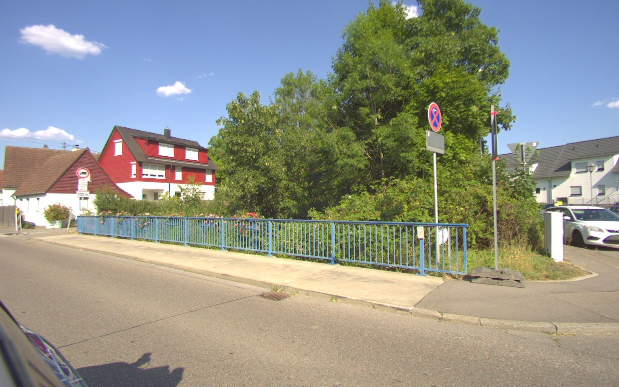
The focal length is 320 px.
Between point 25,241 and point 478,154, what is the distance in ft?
68.0

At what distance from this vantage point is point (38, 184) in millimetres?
29935

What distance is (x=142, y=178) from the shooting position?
34.7m

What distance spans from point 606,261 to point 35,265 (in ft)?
47.2

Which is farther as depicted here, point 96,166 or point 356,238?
point 96,166

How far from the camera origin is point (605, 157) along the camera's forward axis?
40.5 meters

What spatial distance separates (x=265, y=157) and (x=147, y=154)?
22901mm

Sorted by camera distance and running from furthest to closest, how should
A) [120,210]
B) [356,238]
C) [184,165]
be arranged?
[184,165] → [120,210] → [356,238]

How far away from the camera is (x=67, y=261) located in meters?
9.04

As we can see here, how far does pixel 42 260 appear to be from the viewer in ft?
30.5

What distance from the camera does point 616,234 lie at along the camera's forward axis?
10.3 metres

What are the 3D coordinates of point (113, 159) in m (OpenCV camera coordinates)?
(-21.86, -3.66, 36.83)

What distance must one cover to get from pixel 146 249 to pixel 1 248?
275 inches

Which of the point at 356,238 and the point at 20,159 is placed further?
the point at 20,159

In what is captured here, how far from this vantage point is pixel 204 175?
41.7 metres

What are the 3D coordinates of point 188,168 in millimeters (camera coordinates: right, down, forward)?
(-14110, -2874, 39136)

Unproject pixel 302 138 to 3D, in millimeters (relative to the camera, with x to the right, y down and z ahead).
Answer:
(-117, -3509, 21717)

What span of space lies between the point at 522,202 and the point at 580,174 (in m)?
46.8

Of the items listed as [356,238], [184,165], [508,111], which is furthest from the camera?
[184,165]

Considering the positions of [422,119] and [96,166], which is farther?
[96,166]

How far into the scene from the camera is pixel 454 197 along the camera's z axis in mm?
9385

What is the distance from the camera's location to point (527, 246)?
7.98 metres

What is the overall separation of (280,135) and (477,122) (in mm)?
9909
